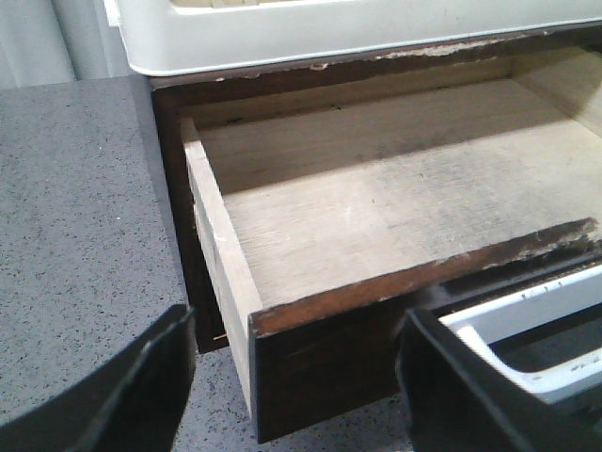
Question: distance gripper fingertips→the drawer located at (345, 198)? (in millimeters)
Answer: 186

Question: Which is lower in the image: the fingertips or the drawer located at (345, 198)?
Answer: the fingertips

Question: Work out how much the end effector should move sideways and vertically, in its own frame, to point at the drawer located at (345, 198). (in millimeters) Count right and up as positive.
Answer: 31, -26

